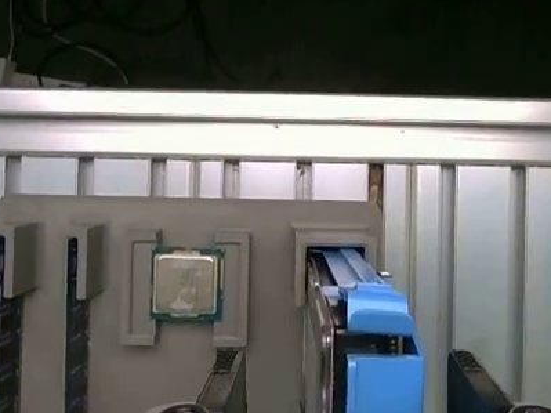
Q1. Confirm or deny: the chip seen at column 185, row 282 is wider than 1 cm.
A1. yes

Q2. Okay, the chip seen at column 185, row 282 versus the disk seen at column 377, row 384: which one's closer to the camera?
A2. the disk

